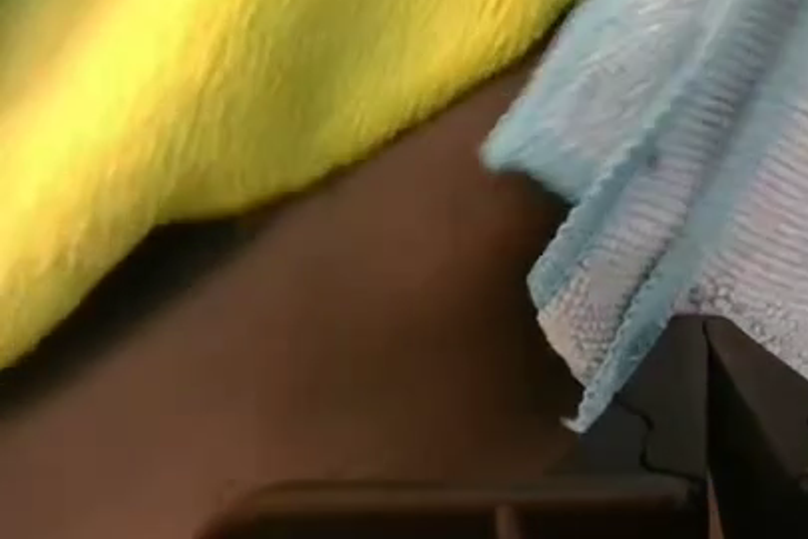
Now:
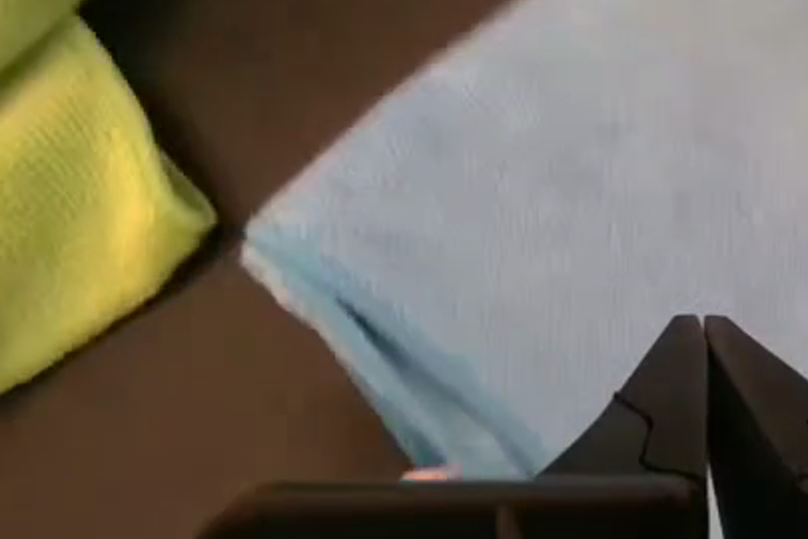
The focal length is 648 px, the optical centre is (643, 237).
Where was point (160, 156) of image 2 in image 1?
out of view
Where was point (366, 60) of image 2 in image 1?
out of view
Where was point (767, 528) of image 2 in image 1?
on the gripper
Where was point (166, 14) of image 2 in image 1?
out of view
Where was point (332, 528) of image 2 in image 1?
on the gripper
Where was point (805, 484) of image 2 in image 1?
on the gripper
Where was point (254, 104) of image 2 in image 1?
out of view
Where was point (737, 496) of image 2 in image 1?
on the gripper
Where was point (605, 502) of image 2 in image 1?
on the gripper
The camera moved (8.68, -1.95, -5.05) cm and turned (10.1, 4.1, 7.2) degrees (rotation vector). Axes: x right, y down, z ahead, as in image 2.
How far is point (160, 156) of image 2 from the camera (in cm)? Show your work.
Match in image 1: out of view, so can't triangulate
Depth ≈ 14.9 cm
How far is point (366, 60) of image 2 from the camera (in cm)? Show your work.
Match in image 1: out of view, so can't triangulate
Depth ≈ 17.3 cm
